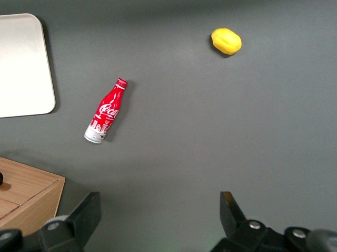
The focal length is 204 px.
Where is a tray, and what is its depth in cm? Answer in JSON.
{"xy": [23, 63], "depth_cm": 55.7}
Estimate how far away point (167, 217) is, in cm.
63.4
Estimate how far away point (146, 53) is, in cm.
55.4
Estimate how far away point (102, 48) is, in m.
0.552
